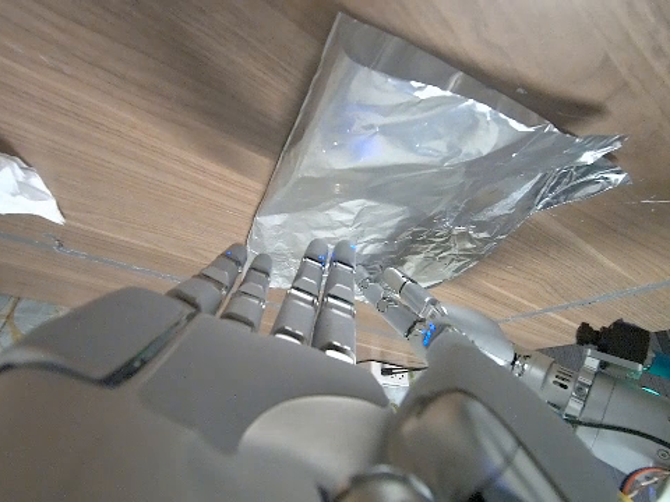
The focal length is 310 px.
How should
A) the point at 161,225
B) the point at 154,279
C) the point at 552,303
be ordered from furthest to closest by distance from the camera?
the point at 552,303
the point at 154,279
the point at 161,225

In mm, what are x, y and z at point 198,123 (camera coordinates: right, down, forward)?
(-91, -79, 203)

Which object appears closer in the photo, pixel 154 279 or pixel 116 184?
pixel 116 184

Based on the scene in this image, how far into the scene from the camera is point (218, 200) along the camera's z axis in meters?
0.270

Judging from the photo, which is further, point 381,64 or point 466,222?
point 466,222

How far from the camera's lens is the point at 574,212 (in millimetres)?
286

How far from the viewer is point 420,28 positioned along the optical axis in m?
0.160

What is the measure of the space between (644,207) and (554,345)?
0.463 m

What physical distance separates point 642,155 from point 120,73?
0.340 meters

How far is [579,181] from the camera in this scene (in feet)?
0.764

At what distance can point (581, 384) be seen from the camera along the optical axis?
0.241 metres

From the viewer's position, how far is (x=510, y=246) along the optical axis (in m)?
0.331

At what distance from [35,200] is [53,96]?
0.376ft

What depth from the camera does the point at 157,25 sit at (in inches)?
6.07

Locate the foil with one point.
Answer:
(418, 166)

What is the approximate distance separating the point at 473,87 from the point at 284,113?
0.359 feet

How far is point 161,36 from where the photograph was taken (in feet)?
0.521

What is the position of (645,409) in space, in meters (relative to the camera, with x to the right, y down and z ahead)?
(0.209, 0.100, 0.225)
